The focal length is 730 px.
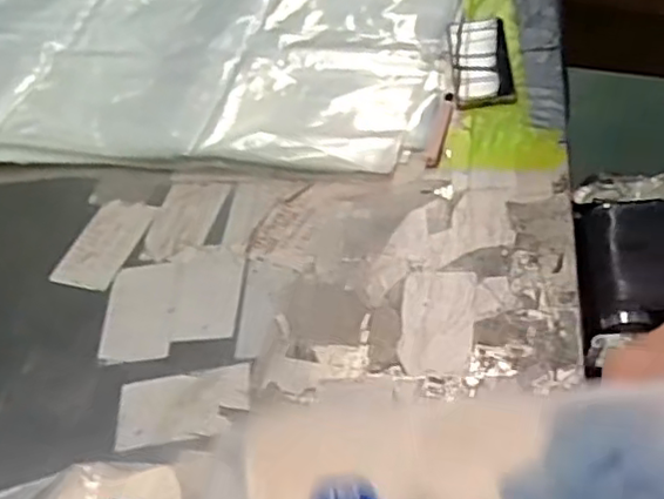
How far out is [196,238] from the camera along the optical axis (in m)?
0.870

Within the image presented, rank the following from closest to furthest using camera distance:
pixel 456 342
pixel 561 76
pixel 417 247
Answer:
pixel 456 342 < pixel 417 247 < pixel 561 76

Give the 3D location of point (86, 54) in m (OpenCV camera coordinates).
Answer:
(-0.320, -0.255, 1.111)

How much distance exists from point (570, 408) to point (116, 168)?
772 mm

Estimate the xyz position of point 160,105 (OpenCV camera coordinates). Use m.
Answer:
(-0.206, -0.174, 1.001)

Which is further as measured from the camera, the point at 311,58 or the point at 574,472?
the point at 311,58

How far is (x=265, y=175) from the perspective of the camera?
2.941ft

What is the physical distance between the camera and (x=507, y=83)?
922mm

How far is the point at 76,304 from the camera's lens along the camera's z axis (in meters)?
0.853

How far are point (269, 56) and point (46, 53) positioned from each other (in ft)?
1.032

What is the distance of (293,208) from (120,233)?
0.652 feet

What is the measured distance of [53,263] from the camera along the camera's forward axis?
910 mm

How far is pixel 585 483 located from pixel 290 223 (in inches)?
23.36

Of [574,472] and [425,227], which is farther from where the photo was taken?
[425,227]

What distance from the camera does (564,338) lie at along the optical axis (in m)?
0.685

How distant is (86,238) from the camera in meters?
0.911

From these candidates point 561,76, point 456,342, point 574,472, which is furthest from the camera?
point 561,76

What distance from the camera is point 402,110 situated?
0.938 metres

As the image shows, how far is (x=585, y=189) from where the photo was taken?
31.18 inches

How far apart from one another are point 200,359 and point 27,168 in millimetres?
393

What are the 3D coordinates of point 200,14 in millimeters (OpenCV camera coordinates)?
(-172, -317, 1114)

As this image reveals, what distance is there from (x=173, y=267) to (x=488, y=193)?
357 millimetres

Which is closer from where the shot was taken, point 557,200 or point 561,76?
point 557,200
